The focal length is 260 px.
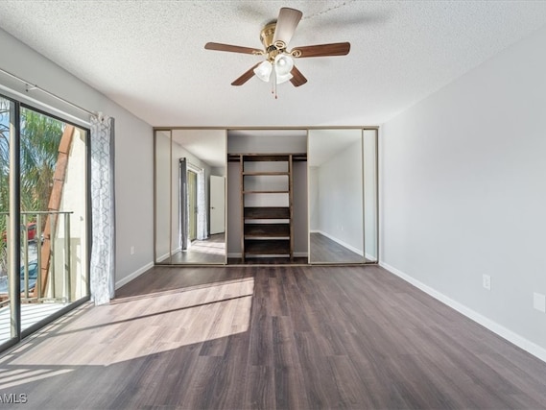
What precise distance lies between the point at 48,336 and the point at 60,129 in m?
2.00

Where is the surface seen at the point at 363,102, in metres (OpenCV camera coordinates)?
(1.13, -1.29, 3.26)

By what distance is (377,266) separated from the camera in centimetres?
426

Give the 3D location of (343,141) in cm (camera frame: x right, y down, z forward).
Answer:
(125, -113, 463)

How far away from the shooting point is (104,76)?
8.20 ft

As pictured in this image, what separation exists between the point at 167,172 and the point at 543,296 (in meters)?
4.71

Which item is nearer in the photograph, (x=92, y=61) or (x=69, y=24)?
(x=69, y=24)

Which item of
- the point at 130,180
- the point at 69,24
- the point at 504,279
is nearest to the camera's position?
the point at 69,24

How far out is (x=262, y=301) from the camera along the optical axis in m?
2.82

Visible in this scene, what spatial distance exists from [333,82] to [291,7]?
113cm

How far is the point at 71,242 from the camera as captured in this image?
285cm

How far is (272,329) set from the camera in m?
2.22

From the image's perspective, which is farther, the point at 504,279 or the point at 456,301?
the point at 456,301

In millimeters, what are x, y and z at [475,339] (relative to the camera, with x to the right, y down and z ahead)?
(1616, 1074, 2091)

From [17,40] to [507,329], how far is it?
4.46 meters

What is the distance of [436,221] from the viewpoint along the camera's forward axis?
2.97 metres

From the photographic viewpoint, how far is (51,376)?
1.61 metres

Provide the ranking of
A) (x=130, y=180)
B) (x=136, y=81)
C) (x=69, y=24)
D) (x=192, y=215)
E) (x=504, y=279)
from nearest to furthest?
(x=69, y=24) < (x=504, y=279) < (x=136, y=81) < (x=130, y=180) < (x=192, y=215)

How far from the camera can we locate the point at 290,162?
4.57m

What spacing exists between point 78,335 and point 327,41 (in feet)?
10.3

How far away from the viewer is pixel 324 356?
6.05 feet

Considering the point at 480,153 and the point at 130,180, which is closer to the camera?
the point at 480,153

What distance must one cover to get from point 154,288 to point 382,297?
109 inches
